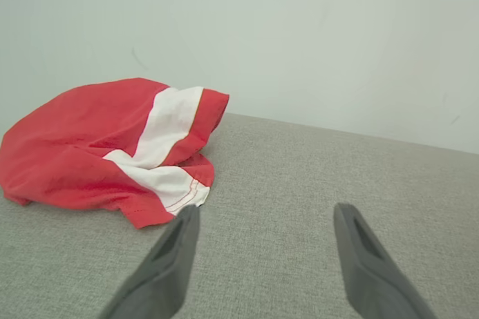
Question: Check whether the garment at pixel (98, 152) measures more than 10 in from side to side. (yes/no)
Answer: No.

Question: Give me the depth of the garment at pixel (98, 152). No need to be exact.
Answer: 26 cm.

